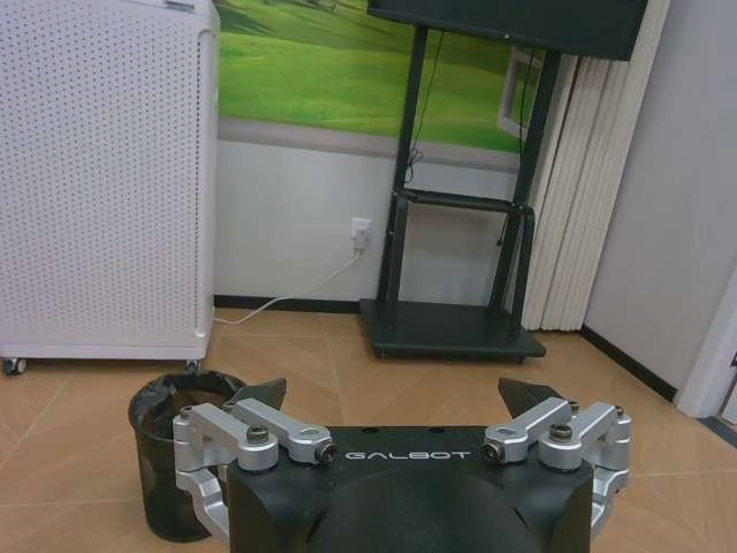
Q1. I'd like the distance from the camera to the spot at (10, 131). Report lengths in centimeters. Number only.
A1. 110

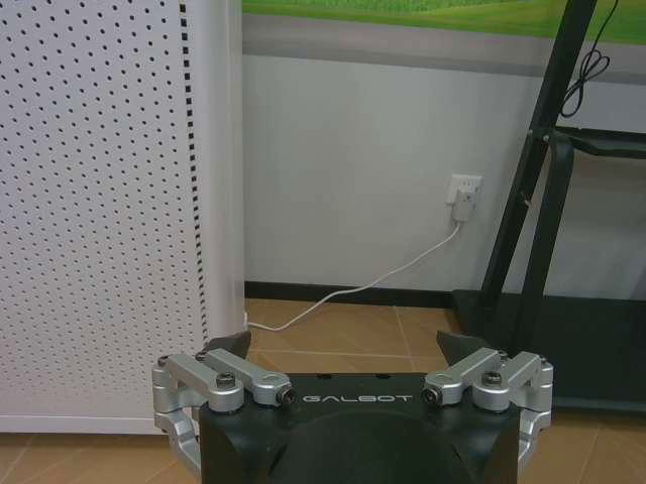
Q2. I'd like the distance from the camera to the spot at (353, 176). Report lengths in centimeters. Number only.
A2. 107

